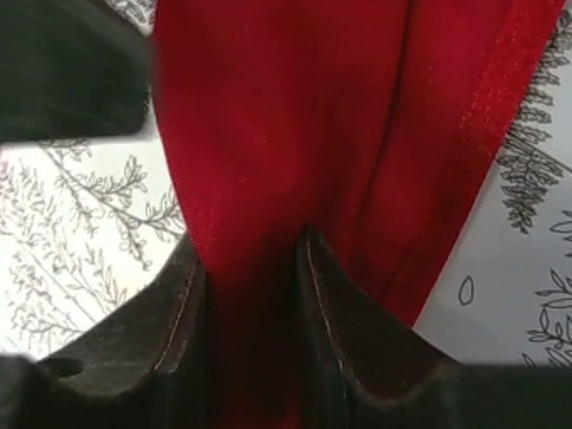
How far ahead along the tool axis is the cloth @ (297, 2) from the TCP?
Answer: 18 mm
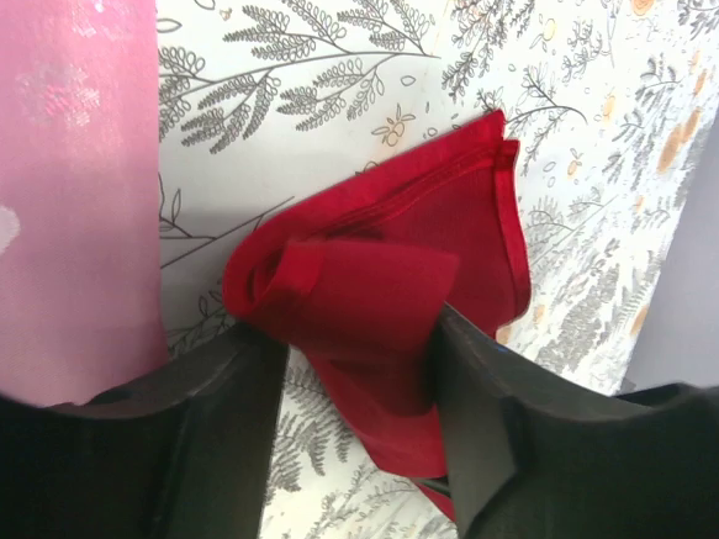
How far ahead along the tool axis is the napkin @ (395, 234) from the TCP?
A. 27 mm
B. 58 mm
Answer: A
